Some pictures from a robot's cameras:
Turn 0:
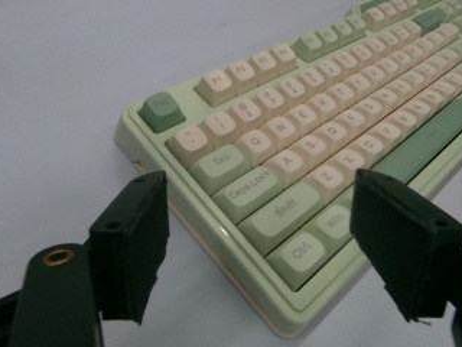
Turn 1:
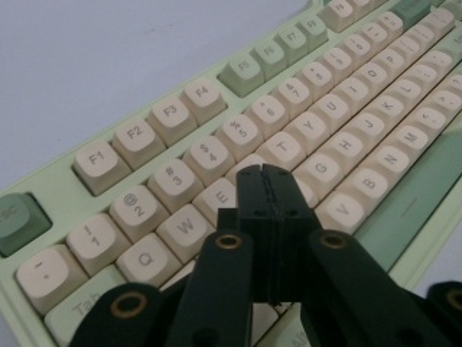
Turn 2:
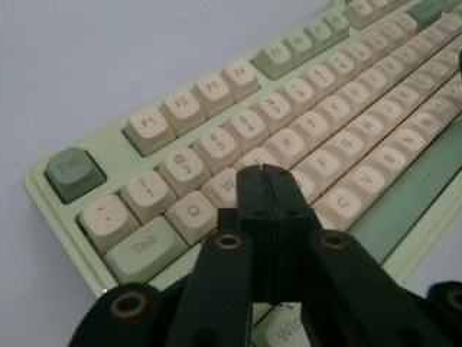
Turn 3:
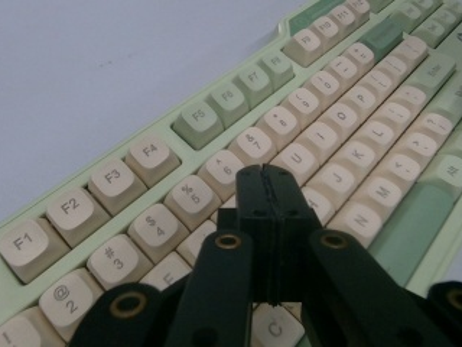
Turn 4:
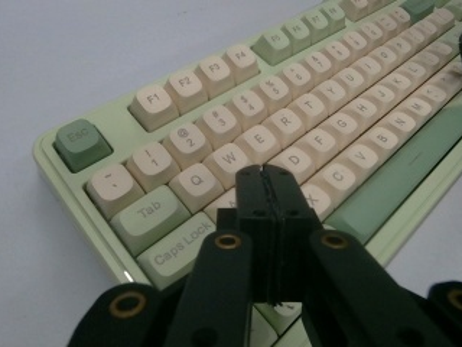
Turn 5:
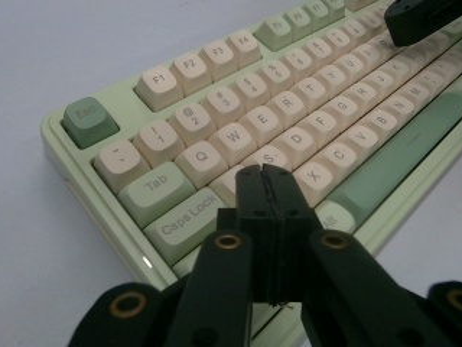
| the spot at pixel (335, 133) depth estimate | 160 mm |
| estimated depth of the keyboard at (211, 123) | 148 mm |
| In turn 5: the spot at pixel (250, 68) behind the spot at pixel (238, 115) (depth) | 23 mm |
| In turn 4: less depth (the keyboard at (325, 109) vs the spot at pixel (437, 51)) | the keyboard at (325, 109) |
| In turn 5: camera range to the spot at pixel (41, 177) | 160 mm |
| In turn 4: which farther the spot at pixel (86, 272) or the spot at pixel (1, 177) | the spot at pixel (1, 177) |
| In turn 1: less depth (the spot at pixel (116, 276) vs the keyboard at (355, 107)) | the spot at pixel (116, 276) |
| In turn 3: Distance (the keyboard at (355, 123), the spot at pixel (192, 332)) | 143 mm |
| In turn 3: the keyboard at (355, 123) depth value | 162 mm |
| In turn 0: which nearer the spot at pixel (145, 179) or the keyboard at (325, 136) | the spot at pixel (145, 179) |
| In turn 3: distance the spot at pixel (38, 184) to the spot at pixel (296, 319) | 146 mm |
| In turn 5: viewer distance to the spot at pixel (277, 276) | 74 mm |
